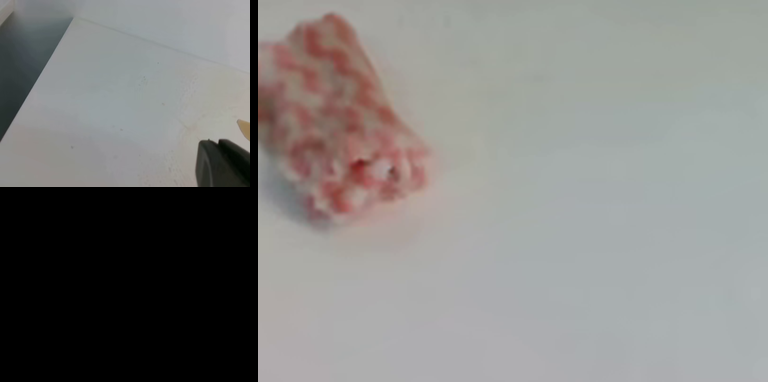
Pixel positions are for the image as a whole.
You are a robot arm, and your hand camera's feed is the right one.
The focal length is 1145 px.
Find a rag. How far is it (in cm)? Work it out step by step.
Pixel: (323, 142)
Edge pixels: (271, 158), (382, 89)
Span in the image = sqrt((382 - 271)**2 + (158 - 89)**2) = 131 px
Actual span ~ 4.7 cm
Distance from the camera = focal length * actual span / span in the image = 1145 * 4.7 / 131 = 41.1 cm
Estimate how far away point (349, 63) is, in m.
0.442
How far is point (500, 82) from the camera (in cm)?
49.1
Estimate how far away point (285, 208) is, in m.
0.424
